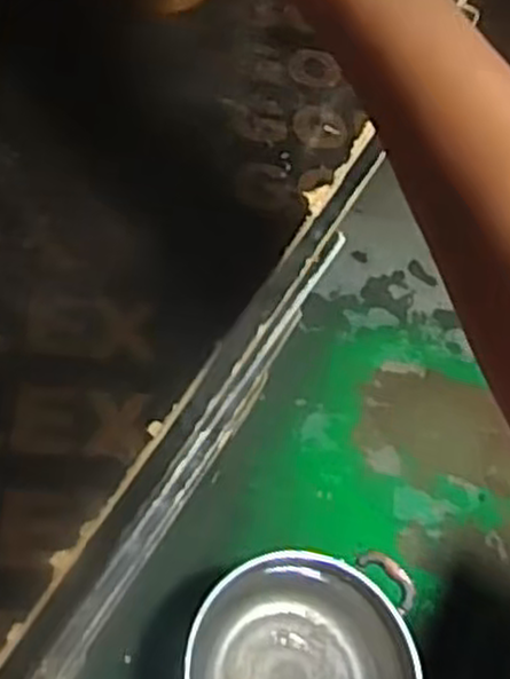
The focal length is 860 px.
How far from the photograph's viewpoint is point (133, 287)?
42.4 centimetres

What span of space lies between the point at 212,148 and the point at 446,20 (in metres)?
0.176

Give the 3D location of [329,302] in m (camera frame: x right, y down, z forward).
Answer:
(0.137, -0.071, 1.609)

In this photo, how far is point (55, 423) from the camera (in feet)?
1.270

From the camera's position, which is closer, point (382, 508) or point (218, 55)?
point (218, 55)

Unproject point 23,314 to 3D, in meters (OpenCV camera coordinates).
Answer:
(-0.112, -0.012, 0.408)

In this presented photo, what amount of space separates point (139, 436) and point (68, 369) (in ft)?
0.153

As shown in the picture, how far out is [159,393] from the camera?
400 millimetres

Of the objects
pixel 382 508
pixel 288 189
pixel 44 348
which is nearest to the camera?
pixel 44 348

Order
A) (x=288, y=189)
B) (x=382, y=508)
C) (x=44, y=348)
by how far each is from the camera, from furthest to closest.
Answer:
(x=382, y=508) → (x=288, y=189) → (x=44, y=348)

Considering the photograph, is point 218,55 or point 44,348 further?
point 218,55

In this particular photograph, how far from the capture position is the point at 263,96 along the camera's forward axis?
49.7cm

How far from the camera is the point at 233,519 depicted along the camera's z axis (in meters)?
1.483

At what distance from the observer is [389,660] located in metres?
1.299

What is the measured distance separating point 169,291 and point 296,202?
3.65 inches

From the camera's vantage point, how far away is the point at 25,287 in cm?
41.5

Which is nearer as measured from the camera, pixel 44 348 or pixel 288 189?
pixel 44 348

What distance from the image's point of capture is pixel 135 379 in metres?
0.401

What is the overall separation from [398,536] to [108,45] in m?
1.207

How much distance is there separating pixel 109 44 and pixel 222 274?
16.9 cm

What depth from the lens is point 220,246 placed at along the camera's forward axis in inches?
17.51

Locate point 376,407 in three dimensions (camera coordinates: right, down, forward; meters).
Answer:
(0.220, 0.120, 1.606)

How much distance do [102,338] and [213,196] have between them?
106mm
